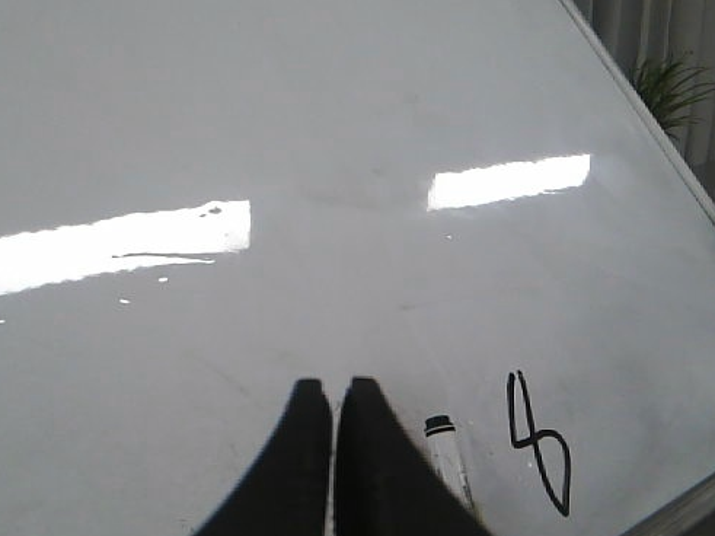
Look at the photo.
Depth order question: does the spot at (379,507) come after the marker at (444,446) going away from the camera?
No.

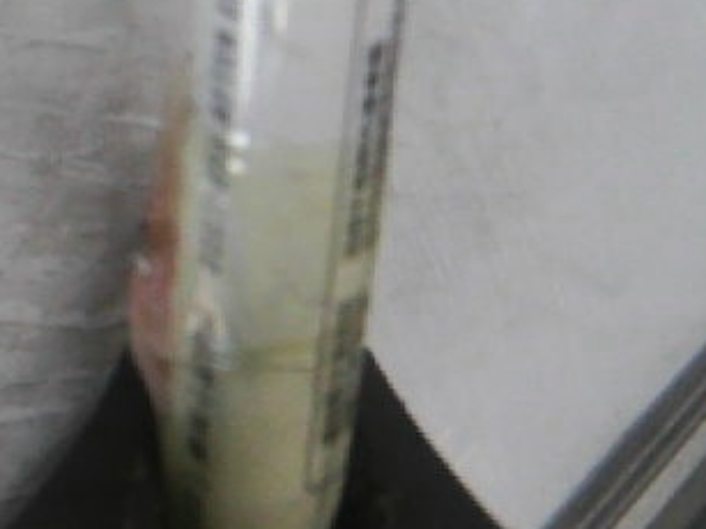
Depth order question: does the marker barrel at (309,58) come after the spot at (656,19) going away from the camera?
No.

